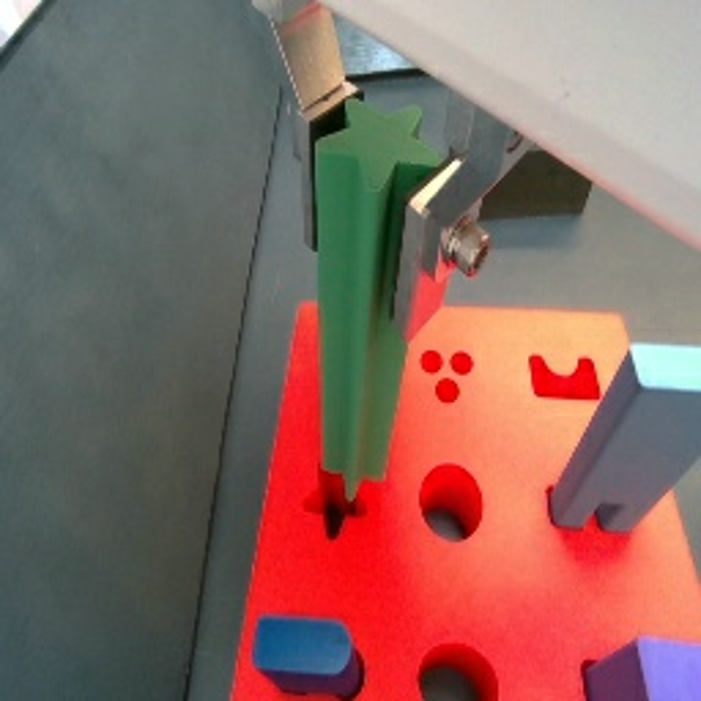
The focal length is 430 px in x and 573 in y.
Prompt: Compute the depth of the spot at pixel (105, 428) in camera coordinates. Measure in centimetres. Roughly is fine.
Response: From where the picture was taken, the spot at pixel (105, 428) is about 27 cm away.

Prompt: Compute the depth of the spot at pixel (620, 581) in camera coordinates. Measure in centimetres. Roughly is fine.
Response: From where the picture was taken, the spot at pixel (620, 581) is about 22 cm away.

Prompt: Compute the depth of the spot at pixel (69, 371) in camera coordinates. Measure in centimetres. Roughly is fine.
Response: From where the picture was taken, the spot at pixel (69, 371) is about 26 cm away.

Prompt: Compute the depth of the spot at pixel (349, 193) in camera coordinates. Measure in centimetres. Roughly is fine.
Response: From where the picture was taken, the spot at pixel (349, 193) is about 13 cm away.

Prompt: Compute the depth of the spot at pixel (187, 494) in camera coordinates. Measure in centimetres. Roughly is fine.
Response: From where the picture was taken, the spot at pixel (187, 494) is about 29 cm away.

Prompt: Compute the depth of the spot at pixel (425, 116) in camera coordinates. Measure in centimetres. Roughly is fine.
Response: From where the picture was taken, the spot at pixel (425, 116) is about 52 cm away.

